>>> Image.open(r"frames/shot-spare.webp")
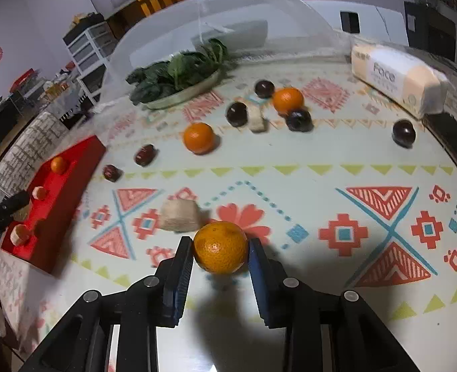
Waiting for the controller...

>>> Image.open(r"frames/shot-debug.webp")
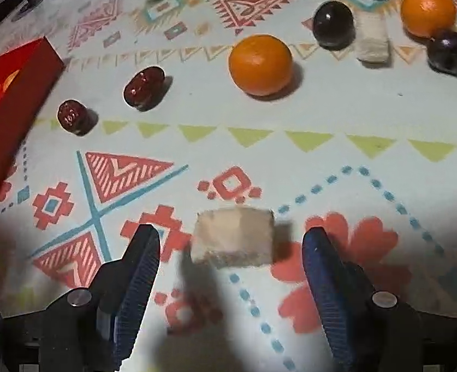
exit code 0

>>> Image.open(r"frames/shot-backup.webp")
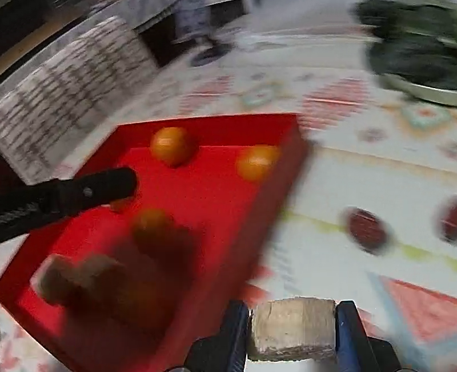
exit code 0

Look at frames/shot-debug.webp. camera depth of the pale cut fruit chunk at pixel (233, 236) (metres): 0.113
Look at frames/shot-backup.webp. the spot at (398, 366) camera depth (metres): 0.074
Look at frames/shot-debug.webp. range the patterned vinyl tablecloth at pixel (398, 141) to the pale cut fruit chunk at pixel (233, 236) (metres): 0.092
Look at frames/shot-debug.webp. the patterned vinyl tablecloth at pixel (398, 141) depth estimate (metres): 0.143
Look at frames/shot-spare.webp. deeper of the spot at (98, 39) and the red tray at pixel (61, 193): spot at (98, 39)
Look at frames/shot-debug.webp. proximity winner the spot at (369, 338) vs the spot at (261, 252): spot at (369, 338)
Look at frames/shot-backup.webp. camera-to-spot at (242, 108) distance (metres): 0.386
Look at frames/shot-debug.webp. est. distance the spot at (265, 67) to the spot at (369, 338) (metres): 0.135
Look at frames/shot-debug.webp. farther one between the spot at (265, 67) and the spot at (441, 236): spot at (265, 67)
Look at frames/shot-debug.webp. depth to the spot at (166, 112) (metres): 0.199
